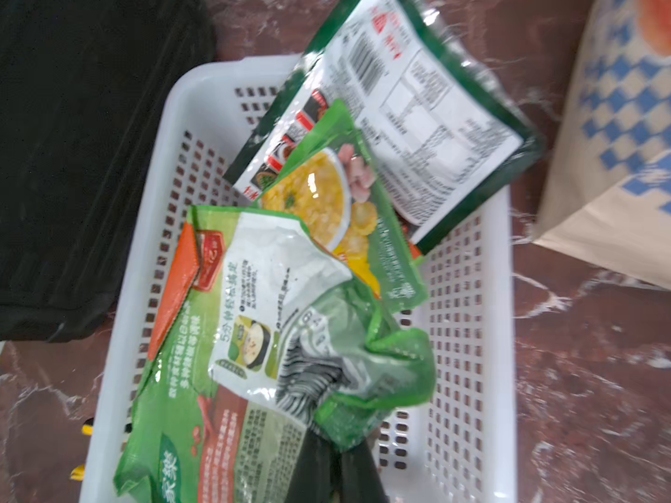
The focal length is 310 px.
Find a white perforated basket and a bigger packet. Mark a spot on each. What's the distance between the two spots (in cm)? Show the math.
White perforated basket: pixel (446, 450), depth ≈ 22.6 cm
Bigger packet: pixel (452, 139), depth ≈ 18.6 cm
Gap in the image plane ≈ 19.9 cm
Depth gap = 22.6 − 18.6 = 4.0 cm
Straight-line distance = √(gap in the image plane² + depth gap²) = √(19.9² + 4.0²) = 20.3 cm
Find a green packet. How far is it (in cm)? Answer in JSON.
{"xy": [326, 189], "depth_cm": 23.2}
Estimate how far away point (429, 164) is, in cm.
20.0
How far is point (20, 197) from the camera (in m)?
0.226
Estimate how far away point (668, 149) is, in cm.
16.6
